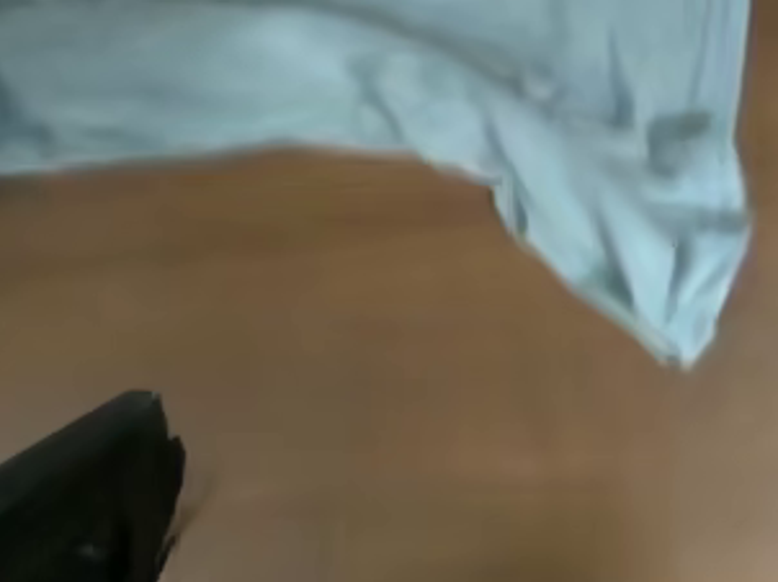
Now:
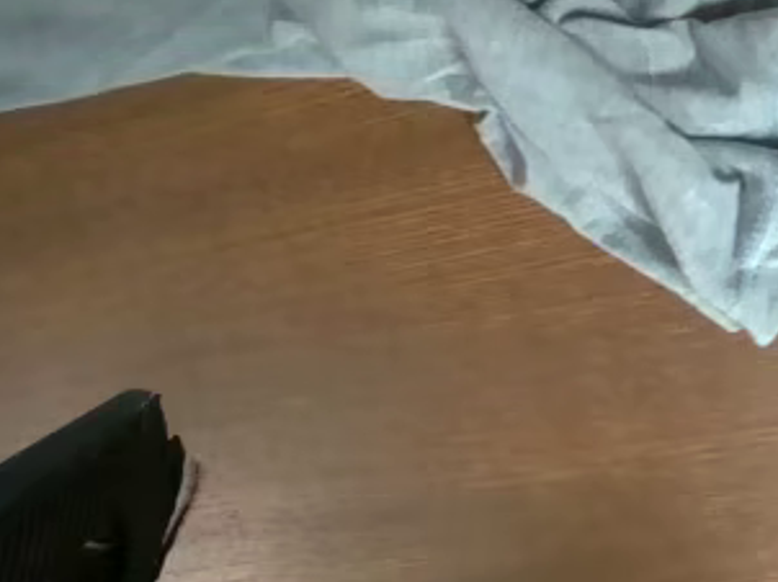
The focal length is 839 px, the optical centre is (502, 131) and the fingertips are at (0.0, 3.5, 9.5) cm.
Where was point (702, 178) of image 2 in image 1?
[652, 236]
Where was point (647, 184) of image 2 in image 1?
[614, 237]
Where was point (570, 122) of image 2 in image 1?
[563, 190]
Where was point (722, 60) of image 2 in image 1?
[669, 157]
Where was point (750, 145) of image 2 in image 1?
[686, 216]
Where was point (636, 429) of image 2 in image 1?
[585, 431]
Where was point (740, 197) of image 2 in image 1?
[677, 251]
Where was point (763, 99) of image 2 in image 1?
[695, 185]
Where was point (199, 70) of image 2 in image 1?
[297, 136]
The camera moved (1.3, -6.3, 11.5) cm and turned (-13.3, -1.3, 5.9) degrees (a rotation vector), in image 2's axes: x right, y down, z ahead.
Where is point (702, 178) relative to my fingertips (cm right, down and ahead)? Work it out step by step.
Same point in image 1: (652, 236)
Lens distortion: small
With the camera's turn undone = (652, 236) rotated by (13.3, 1.3, -5.9) degrees = (672, 24)
Shift in y = 24 − 178 = -154 px
Pixels from centre = 24 − 131 = -107 px
Depth = (focal length × move down − pixels from centre × move ahead) / shift = (839 × (-6.3) − (-107) × 11.5) / (-154) = (-5285.7 − (-1230.5)) / (-154) = -4055.2 / (-154) = 26.3 cm
Right of the camera = (x − centre x) × depth / focal length = (702 − 502) × 26.3 / 839 = 6.3 cm
Down from the camera = (y − centre y) × depth / focal length = (178 − 131) × 26.3 / 839 = 1.5 cm
From the fingertips = (right, down, depth) − fingertips = (6.3, 1.5, 26.3) − (0.0, 3.5, 9.5) = (6.3, -2.0, 16.8) cm
Between the fingers? no
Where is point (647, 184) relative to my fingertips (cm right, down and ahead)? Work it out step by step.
Same point in image 1: (614, 237)
Lens distortion: small
With the camera's turn undone = (614, 237) rotated by (13.3, 1.3, -5.9) degrees = (634, 29)
Shift in y = 29 − 184 = -155 px
Pixels from centre = 29 − 131 = -102 px
Depth = (focal length × move down − pixels from centre × move ahead) / shift = (839 × (-6.3) − (-102) × 11.5) / (-155) = (-5285.7 − (-1173)) / (-155) = -4112.7 / (-155) = 26.5 cm
Right of the camera = (x − centre x) × depth / focal length = (647 − 502) × 26.5 / 839 = 4.6 cm
Down from the camera = (y − centre y) × depth / focal length = (184 − 131) × 26.5 / 839 = 1.7 cm
From the fingertips = (right, down, depth) − fingertips = (4.6, 1.7, 26.5) − (0.0, 3.5, 9.5) = (4.6, -1.8, 17.0) cm
Between the fingers? no
